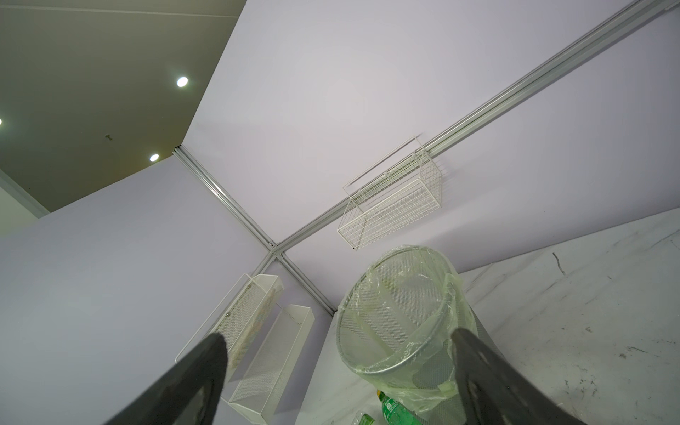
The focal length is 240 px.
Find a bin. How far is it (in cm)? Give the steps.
Position in the image: (434, 375)
Edge pixels: (382, 390), (462, 280)
Apparent size = sqrt((462 - 382)^2 + (390 - 280)^2) = 136 px
Actual size: about 20.8 cm
Distance = focal length * actual size / apparent size = 240 * 20.8 / 136 = 36.7 cm
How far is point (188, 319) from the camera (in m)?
0.764
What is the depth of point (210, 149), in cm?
89.2
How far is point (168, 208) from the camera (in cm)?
85.3
